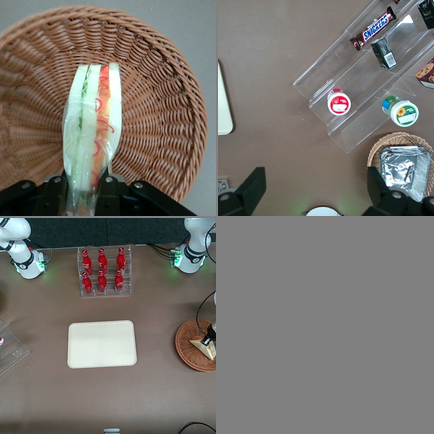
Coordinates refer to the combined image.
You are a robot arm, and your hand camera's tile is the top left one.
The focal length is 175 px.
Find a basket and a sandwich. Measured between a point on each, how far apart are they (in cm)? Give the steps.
Basket: pixel (15, 113), depth ≈ 24.2 cm
Sandwich: pixel (93, 130), depth ≈ 15.0 cm
Gap across the image ≈ 11.4 cm
Depth gap = 24.2 - 15.0 = 9.2 cm
Distance = sqrt(gap across the image^2 + depth gap^2) = sqrt(11.4^2 + 9.2^2) = 14.6 cm
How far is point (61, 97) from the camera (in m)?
0.242
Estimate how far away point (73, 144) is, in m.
0.144
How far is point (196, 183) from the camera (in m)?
0.276
